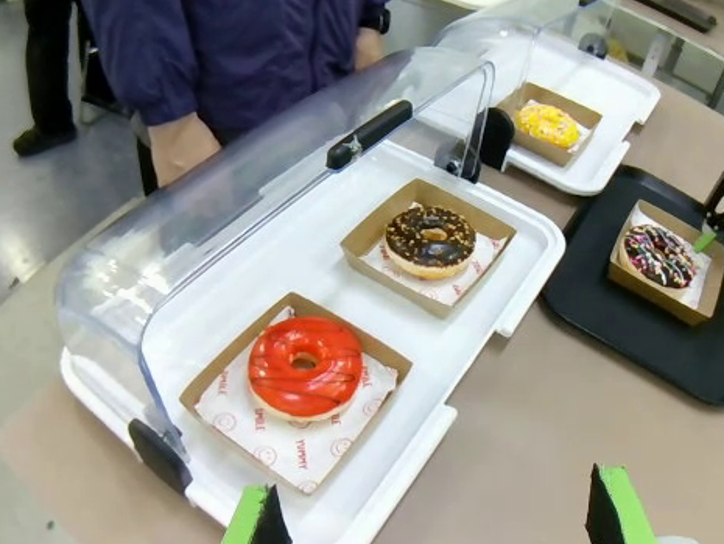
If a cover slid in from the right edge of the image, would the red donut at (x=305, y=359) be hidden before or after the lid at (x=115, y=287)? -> before
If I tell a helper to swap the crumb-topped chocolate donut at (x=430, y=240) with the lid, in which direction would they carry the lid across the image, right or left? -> right
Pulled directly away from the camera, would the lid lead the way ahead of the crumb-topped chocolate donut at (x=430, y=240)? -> no
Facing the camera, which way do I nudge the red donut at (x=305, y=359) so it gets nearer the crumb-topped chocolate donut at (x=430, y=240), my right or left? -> left
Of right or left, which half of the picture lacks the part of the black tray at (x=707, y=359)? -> left
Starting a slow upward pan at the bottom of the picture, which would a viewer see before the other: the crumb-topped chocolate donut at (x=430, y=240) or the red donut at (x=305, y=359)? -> the red donut
